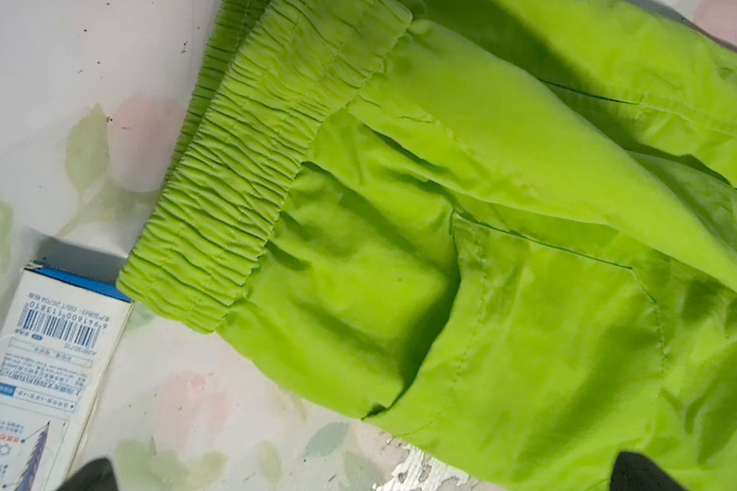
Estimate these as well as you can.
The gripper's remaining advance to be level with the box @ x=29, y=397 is 10.6 cm.
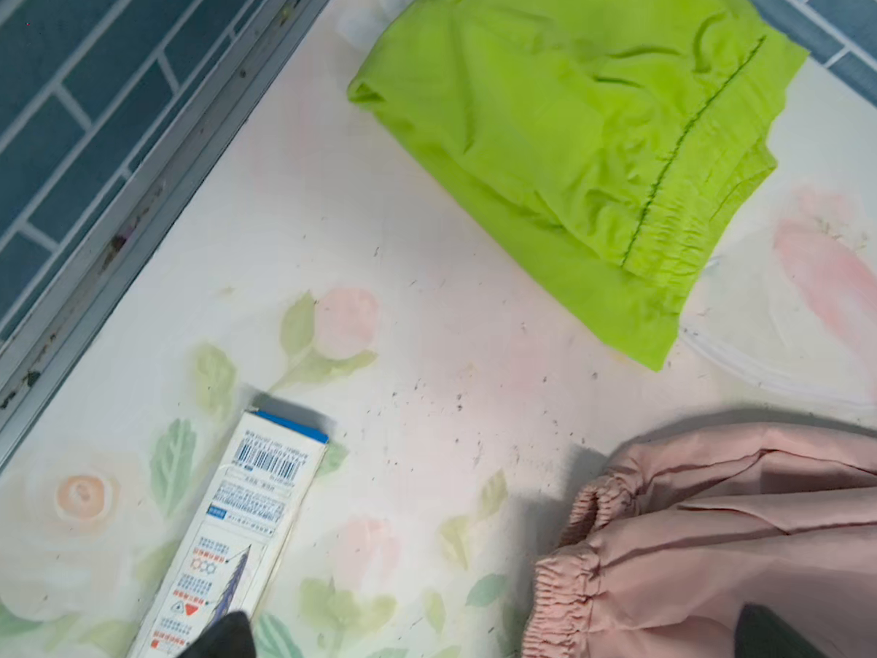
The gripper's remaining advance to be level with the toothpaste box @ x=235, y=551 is 12.7 cm.
